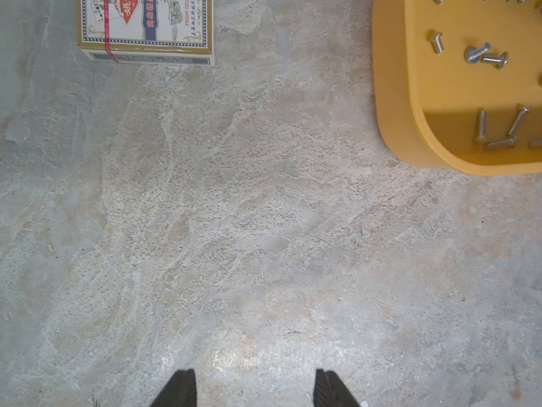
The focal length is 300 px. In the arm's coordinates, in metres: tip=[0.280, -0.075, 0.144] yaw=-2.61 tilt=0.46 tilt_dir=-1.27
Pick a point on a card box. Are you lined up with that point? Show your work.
Card box: pixel (143, 5)
Where the gripper would land: (238, 277)
Gap right in the picture ≈ -0.062 m
Gap up in the picture ≈ 0.173 m
Picture right, in the arm's axes = (cos(yaw), sin(yaw)) = (cos(-2.61), sin(-2.61)) = (-0.862, -0.507)
Picture up, in the arm's axes = (-sin(yaw), cos(yaw)) = (0.507, -0.862)
Move = gap right × picture right + gap up × picture up = -0.062 × (-0.862, -0.507) + 0.173 × (0.507, -0.862) = (0.141, -0.118) m
Goal = tip + move = (0.280, -0.075) + (0.141, -0.118) = (0.421, -0.193) m
Length of the move = √(0.141² + (-0.118)²) = 0.184 m
Lined up (within 0.02 m)? 0.184 ≥ 0.02, so no
